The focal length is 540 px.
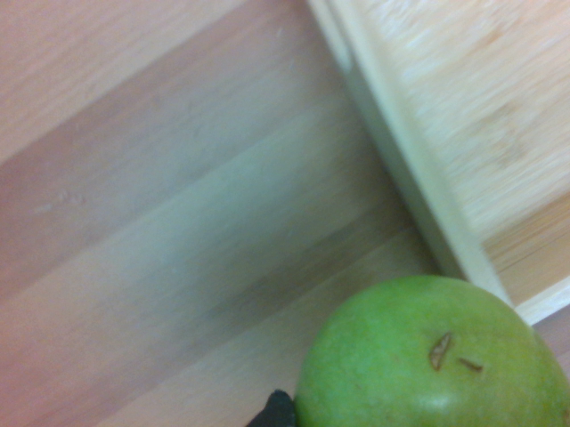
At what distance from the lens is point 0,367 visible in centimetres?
18.0

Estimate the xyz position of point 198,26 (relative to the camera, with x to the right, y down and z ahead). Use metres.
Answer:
(-0.027, -0.059, 0.170)

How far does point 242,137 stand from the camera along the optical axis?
0.174 m

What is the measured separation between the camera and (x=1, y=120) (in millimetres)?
171

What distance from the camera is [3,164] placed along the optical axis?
0.172 metres

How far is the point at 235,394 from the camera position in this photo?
0.183m

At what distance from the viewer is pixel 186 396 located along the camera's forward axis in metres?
0.183

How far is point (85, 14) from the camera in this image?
0.168 m

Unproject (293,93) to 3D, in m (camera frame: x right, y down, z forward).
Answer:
(0.003, -0.039, 0.174)

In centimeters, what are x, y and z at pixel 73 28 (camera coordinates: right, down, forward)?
(-6.5, -5.8, 16.9)

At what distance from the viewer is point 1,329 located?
0.586 ft

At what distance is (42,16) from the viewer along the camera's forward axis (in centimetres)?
16.8
